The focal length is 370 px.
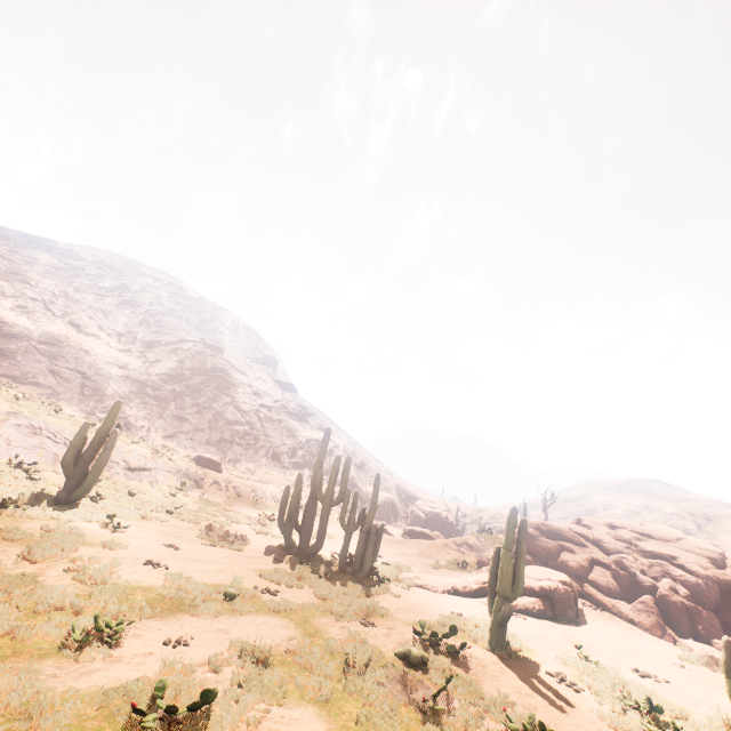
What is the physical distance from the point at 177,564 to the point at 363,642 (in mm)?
5722

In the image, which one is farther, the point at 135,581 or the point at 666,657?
the point at 666,657

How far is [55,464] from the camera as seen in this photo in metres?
18.4

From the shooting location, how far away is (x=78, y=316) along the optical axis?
56.6 m

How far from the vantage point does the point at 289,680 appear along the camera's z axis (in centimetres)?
577

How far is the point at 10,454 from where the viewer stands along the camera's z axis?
16.9 metres

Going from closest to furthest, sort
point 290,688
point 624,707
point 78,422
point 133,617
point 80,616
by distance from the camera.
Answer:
point 290,688 < point 80,616 < point 133,617 < point 624,707 < point 78,422

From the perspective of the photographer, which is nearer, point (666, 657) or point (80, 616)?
point (80, 616)

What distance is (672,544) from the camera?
20109 millimetres

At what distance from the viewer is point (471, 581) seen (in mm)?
15227

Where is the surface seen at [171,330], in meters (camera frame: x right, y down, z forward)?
(-36.75, -6.61, 69.38)

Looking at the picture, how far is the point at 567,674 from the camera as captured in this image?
8930 millimetres

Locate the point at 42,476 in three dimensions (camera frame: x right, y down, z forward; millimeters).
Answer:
(-14828, 5118, 16797)

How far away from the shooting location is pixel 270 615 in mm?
8008

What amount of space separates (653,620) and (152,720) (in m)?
19.7

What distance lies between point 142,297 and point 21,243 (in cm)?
2232

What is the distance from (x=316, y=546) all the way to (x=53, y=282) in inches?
2860

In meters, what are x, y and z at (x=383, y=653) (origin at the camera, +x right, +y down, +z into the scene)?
(0.35, 5.78, 7.33)

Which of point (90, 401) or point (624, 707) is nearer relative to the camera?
point (624, 707)

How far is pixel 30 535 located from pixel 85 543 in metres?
1.23

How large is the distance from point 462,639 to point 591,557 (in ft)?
46.0

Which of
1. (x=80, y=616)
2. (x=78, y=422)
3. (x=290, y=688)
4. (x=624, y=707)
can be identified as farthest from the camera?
(x=78, y=422)

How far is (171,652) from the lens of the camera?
19.4 ft
